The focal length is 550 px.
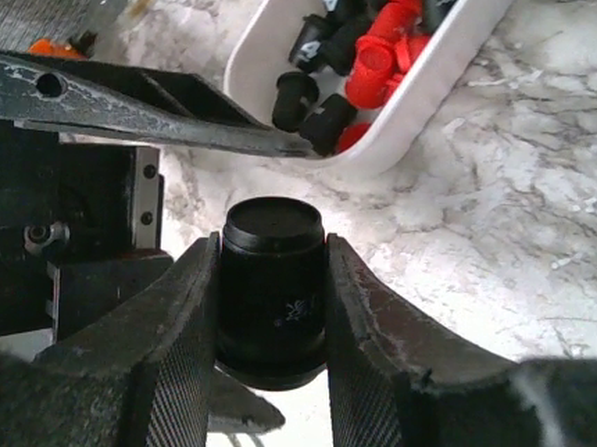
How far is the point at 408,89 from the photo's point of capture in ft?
1.08

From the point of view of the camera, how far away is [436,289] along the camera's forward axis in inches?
14.04

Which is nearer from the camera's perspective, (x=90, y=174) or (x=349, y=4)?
(x=90, y=174)

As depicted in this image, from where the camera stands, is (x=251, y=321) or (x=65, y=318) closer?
(x=251, y=321)

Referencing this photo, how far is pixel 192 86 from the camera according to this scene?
207 mm

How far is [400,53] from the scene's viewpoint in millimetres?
369

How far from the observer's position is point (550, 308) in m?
0.32

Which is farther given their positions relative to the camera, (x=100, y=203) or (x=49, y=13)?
(x=49, y=13)

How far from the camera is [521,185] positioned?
33.9cm

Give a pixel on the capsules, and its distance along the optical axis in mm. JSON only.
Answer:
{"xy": [389, 3], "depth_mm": 398}

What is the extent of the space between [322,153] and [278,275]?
29.3 cm

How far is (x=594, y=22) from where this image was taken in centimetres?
33.3

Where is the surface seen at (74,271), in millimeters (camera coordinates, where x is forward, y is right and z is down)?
(204, -85, 18)

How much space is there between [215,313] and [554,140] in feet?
0.99

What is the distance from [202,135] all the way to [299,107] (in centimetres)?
26.9

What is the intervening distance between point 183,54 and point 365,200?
0.30m

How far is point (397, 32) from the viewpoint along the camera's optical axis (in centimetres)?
38.6

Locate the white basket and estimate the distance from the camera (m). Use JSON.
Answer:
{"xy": [458, 45], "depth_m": 0.342}

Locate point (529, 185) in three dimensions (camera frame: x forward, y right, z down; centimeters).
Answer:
(33.6, 14.1, -2.4)
